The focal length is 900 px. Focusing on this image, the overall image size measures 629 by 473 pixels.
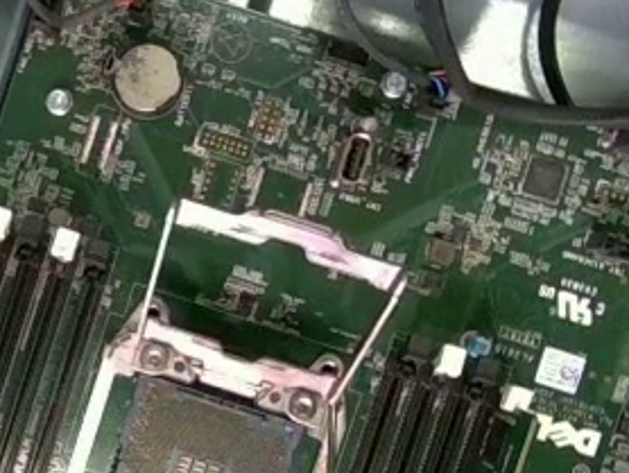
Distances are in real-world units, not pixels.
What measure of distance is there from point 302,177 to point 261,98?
27mm

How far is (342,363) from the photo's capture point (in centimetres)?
27.4

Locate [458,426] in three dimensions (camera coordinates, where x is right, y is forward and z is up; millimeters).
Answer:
(42, 271, -56)

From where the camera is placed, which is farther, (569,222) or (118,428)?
(569,222)

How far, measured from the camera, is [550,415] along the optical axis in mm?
282

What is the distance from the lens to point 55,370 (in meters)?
0.261

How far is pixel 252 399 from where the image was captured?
265 millimetres

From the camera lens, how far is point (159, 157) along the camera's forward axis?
26.8 centimetres

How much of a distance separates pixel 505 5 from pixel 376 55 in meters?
0.076

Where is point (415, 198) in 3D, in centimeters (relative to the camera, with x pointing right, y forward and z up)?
(2.9, 27.8, 1.1)

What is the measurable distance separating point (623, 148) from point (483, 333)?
7.0 centimetres

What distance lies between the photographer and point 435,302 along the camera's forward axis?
0.278m

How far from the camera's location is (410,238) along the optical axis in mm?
278

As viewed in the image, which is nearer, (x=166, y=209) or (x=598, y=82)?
(x=166, y=209)

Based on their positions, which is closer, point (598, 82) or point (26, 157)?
point (26, 157)

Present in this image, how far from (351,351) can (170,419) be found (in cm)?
5.8

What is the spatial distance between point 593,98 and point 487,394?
0.101 meters

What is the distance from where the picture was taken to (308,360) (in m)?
0.272

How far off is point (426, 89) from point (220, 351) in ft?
0.322

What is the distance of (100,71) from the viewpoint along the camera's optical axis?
267 millimetres

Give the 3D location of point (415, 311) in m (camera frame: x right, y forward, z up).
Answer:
(0.029, 0.277, -0.023)
